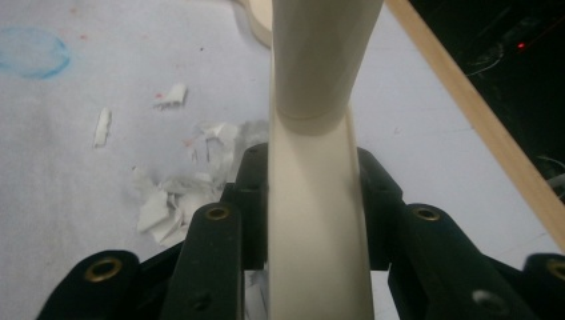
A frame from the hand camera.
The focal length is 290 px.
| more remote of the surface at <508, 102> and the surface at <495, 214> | the surface at <508, 102> |
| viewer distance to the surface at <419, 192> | 9.5 inches |
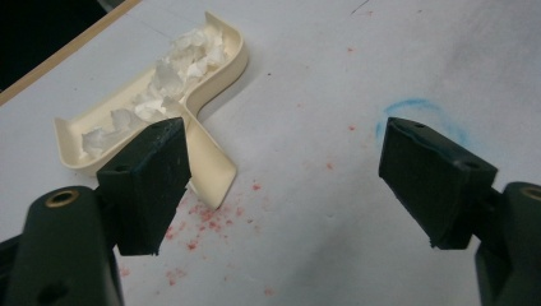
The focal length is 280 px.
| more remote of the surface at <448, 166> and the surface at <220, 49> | the surface at <220, 49> |
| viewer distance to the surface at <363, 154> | 6.3 inches |
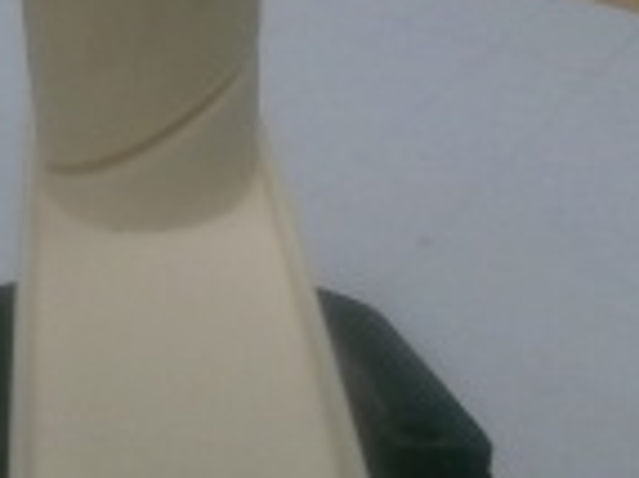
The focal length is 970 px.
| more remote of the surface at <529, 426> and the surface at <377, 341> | the surface at <529, 426> |
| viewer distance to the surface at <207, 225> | 4.1 inches |
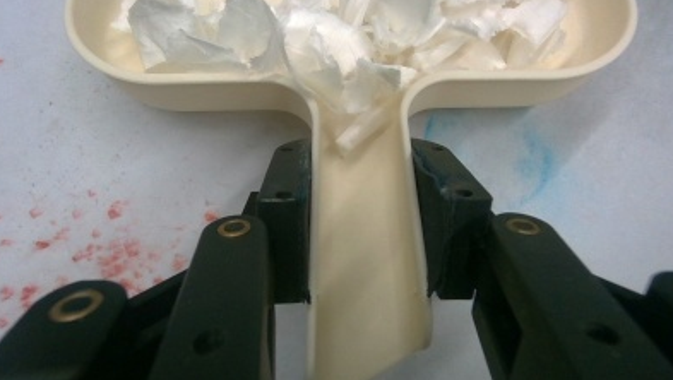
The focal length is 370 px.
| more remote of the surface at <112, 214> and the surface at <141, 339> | the surface at <112, 214> |
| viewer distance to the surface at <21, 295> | 4.6 inches |
